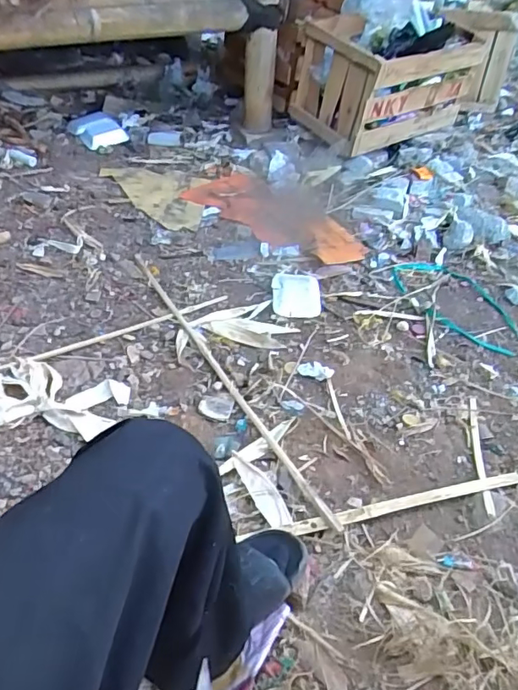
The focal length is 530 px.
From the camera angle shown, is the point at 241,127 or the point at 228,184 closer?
the point at 228,184

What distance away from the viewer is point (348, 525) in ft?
2.951

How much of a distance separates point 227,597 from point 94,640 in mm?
282

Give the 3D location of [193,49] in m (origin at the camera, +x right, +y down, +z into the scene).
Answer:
(-0.296, -1.337, 2.373)

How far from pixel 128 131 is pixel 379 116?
0.976 m

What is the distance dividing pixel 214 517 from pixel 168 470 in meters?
0.061

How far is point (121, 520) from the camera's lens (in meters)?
0.360

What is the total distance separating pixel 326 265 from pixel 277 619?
3.152 feet

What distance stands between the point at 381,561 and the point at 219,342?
60.3cm

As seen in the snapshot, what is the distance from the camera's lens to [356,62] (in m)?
1.637

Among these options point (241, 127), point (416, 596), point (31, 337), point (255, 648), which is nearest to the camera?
point (255, 648)

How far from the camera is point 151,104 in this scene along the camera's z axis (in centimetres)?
222.1

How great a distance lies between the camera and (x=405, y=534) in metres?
0.894

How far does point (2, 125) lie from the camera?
2.061 metres

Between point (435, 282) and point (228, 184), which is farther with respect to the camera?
point (228, 184)

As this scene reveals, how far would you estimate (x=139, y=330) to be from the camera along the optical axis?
1.258 m

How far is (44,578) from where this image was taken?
0.336 m

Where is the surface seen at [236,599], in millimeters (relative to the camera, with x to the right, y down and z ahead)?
(-26, 293, 606)

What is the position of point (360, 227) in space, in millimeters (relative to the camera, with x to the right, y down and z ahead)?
(319, -367, 1642)

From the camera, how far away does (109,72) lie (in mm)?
2324

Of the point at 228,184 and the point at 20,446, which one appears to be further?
the point at 228,184

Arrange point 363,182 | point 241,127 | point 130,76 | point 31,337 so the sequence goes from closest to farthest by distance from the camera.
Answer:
point 31,337
point 363,182
point 241,127
point 130,76

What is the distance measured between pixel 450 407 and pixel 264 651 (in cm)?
63.7
